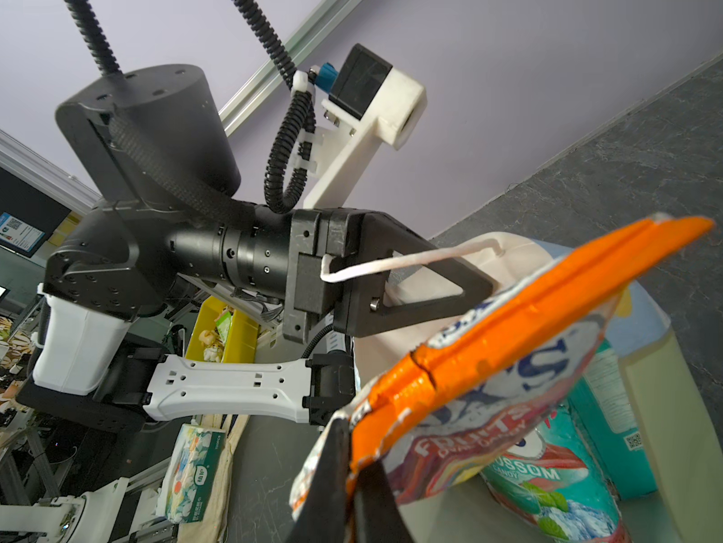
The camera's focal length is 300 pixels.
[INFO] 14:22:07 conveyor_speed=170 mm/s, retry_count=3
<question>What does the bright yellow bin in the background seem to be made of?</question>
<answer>It seems to be made of plastic.</answer>
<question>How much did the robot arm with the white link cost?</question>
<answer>The photo can't tell that.</answer>
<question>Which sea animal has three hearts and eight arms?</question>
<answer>The octopus</answer>
<question>Estimate how far from the lens point <297, 327> is. Give it in cm. Number only.</question>
<answer>15.7</answer>
<question>Which one's nearer, point <330, 496> or point <356, 312>?</question>
<answer>point <330, 496></answer>
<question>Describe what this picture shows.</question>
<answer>A gripper holds an orange-topped bag above a container with teal packaging in it, while a black and white robot arm reaches in from the left.</answer>
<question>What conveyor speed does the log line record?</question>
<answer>170 mm/s</answer>
<question>farther from camera: the teal pouch located at <551, 484> than point <693, 335>? Yes or no?</question>
<answer>no</answer>
